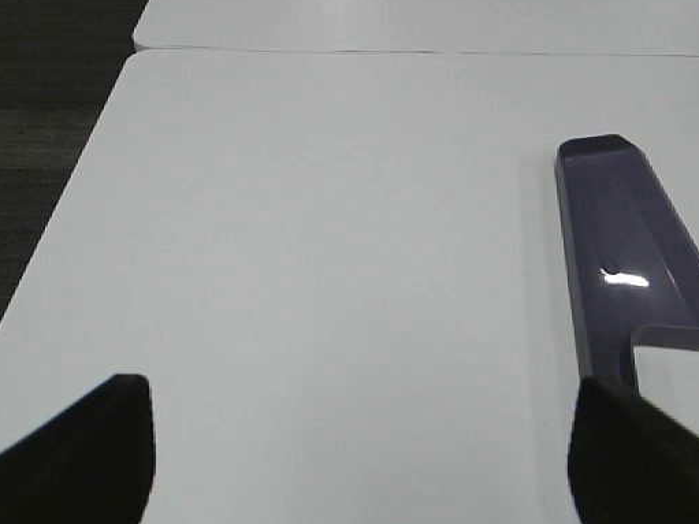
How distant is the dustpan seen at x=635, y=257 from point x=432, y=521 in centimetres? Answer in a sentence. I'd say 22.6 cm.
need distance point x=277, y=166 to point x=4, y=437
Use centimetres. Tell me briefly. Around 26.5 cm.
So how far away from us is the dustpan seen at x=635, y=257 in this picture in centimetres? Tell me briefly. Roughly 45.4 cm from the viewpoint.
Depth estimate for point x=512, y=441, please. Use centimetres. Tell me briefly. 38.3 cm from the camera.
